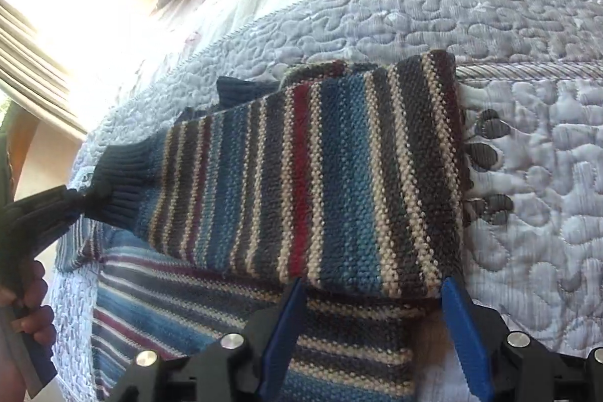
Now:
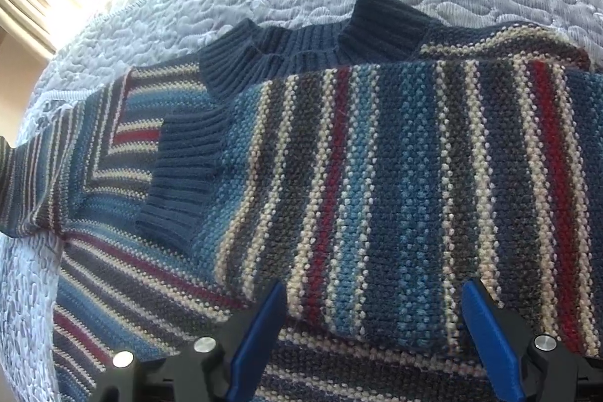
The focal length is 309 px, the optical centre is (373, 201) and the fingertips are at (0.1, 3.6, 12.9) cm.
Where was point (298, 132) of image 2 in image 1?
[186, 156]
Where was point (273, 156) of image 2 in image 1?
[173, 172]
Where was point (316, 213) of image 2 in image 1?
[193, 201]
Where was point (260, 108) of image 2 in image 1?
[166, 141]
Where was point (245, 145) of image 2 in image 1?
[159, 166]
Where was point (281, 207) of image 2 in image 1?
[178, 200]
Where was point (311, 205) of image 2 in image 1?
[192, 197]
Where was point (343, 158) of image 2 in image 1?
[205, 169]
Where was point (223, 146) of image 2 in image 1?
[146, 166]
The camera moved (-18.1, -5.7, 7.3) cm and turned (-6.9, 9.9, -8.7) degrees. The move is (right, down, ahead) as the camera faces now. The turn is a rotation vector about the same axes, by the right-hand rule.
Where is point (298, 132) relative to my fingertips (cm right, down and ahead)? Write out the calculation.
Same point in image 1: (186, 156)
Lens distortion: too large to triangulate
Depth ≈ 16.6 cm
Right of the camera ≈ -4.2 cm
Down from the camera ≈ -3.9 cm
Offset = (right, down, depth) - fingertips = (-4.2, -3.9, 16.6) - (0.1, 3.6, 12.9) = (-4.3, -7.5, 3.7) cm
Is that point where the fingertips would close? no
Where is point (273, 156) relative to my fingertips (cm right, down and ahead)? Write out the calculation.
Same point in image 1: (173, 172)
Lens distortion: too large to triangulate
Depth ≈ 16.6 cm
Right of the camera ≈ -5.6 cm
Down from the camera ≈ -2.5 cm
Offset = (right, down, depth) - fingertips = (-5.6, -2.5, 16.6) - (0.1, 3.6, 12.9) = (-5.7, -6.1, 3.7) cm
Is that point where the fingertips would close? no
